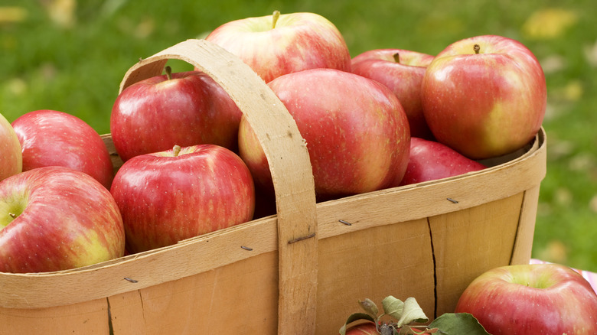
[INFO] 3D distance between the basket handle at (281, 170) and the red apple at (338, 131) (millimetres): 49
[INFO] 3D distance between the point at (483, 97) and the point at (425, 193) (millimetres): 75
[INFO] 3D distance between the point at (388, 283) and the point at (148, 212) (millimetres): 133
[INFO] more distant of the basket handle at (281, 170) / the point at (483, 97): point at (483, 97)
[INFO] distance from camera to the red apple at (338, 131) (millimetres): 536
[INFO] the point at (388, 283) depth (from camera) (millimetres): 558
